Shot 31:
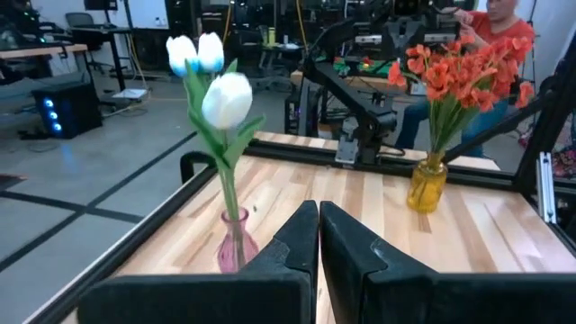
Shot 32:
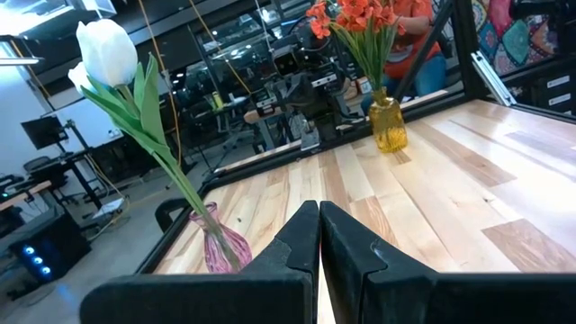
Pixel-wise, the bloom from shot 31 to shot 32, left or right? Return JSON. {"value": "left"}
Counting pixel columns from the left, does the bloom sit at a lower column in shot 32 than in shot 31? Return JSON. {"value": "yes"}
